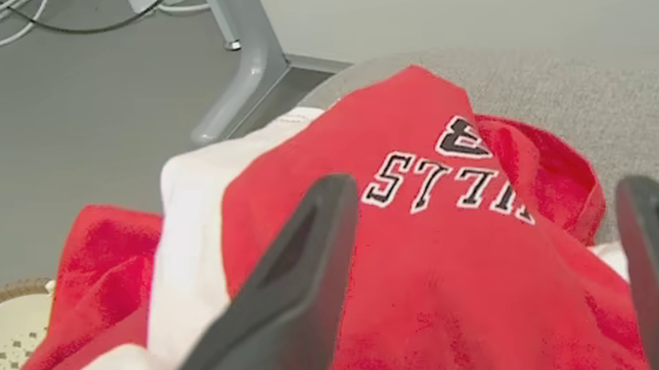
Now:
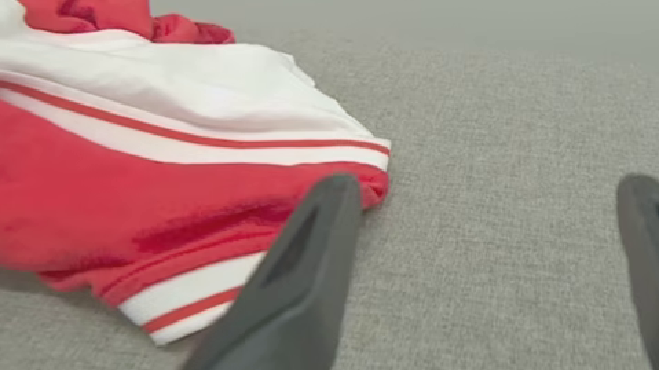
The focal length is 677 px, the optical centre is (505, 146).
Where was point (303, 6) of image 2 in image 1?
out of view
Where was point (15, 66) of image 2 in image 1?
out of view
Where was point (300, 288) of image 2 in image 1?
on the gripper
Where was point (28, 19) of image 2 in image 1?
hidden
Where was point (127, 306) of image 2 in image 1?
out of view
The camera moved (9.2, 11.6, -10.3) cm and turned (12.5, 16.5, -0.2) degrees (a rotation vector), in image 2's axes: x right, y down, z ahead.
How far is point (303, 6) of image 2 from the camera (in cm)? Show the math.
In image 1: out of view, so can't triangulate
Estimated depth ≈ 71.6 cm
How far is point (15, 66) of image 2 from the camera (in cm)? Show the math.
In image 1: out of view, so can't triangulate
Estimated depth ≈ 22.8 cm
